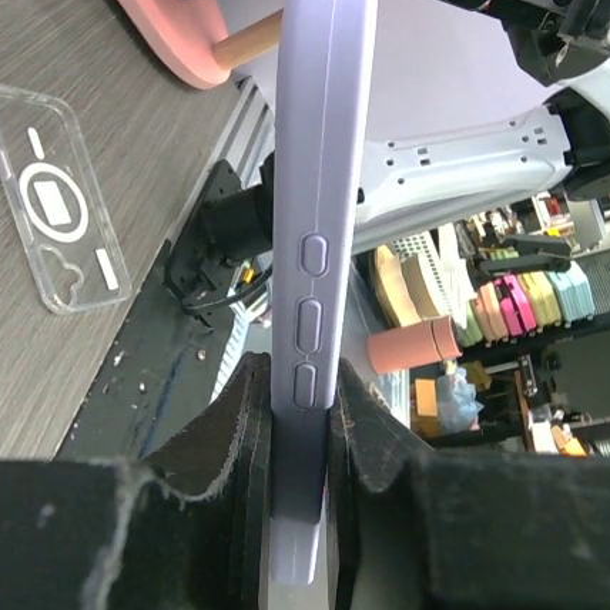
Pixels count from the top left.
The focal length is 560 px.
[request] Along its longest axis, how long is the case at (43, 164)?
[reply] About 15.3 centimeters, I think.
